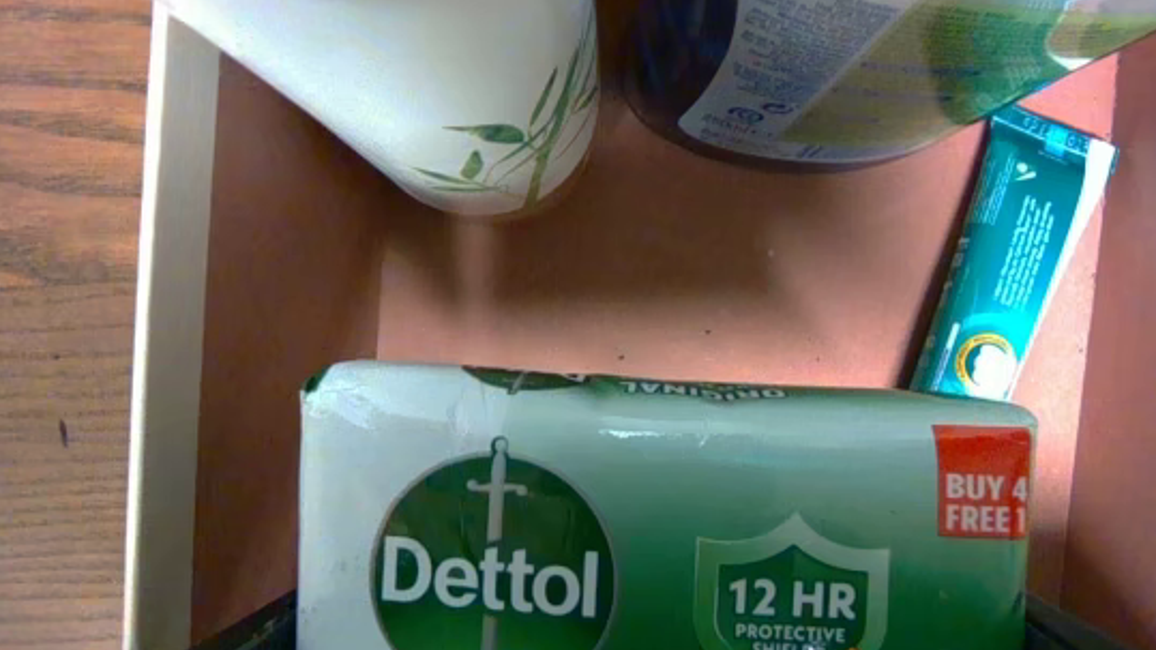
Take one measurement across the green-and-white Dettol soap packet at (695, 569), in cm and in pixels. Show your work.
True size ≈ 7.7 cm
Endpoints: (301, 559), (1023, 579)
Apparent size = √((1023 − 301)² + (579 − 559)²) = 722 px
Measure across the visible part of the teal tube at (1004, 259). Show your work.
True size ≈ 2.5 cm
Endpoints: (960, 246), (1060, 277)
Apparent size = √((1060 − 960)² + (277 − 246)²) = 105 px
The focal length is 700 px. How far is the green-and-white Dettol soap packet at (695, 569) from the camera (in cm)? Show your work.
Depth = focal length × true size / apparent size = 700 × 7.7 / 722 = 7.5 cm
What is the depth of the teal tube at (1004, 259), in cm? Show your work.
Depth = focal length × true size / apparent size = 700 × 2.5 / 105 = 16.7 cm
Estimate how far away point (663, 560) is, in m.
0.072
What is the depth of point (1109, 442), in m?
0.177
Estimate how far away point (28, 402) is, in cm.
16.7
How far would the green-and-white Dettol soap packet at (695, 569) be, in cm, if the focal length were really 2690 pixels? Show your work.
Depth = focal length × true size / apparent size = 2690 × 7.7 / 722 = 28.7 cm
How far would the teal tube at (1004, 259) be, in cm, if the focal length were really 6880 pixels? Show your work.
Depth = focal length × true size / apparent size = 6880 × 2.5 / 105 = 163.8 cm
